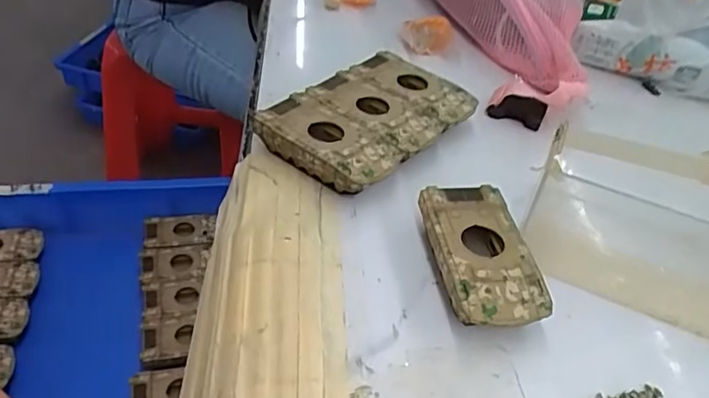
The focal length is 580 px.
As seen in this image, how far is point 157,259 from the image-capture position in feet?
2.177

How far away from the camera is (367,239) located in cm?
34.5

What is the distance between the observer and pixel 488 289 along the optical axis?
11.77 inches

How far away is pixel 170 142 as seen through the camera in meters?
1.527

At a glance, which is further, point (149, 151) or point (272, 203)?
point (149, 151)

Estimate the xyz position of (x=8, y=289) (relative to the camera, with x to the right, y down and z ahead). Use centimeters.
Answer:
(-36.9, 9.6, 61.1)

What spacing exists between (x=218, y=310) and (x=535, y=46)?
1.195 feet

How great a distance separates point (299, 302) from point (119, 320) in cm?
37.1

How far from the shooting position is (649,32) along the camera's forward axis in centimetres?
50.1

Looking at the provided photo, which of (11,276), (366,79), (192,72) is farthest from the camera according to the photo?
(192,72)

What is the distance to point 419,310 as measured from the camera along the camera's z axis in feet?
1.025

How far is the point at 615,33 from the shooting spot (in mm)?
515

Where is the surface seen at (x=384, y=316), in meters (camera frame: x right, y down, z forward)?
(0.016, 0.063, 0.306)

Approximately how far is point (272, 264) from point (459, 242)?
105 mm

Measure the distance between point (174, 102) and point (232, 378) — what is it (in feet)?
3.860

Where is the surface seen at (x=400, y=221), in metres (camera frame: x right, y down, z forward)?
(0.029, 0.014, 0.358)

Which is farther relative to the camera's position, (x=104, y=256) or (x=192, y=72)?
(x=192, y=72)

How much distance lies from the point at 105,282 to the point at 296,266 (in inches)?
16.05

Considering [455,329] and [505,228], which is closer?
[455,329]

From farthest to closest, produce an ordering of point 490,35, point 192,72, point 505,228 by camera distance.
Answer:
point 192,72 → point 490,35 → point 505,228

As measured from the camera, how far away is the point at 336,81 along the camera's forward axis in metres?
0.426

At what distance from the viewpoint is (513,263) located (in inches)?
12.30

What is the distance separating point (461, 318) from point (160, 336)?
393 millimetres
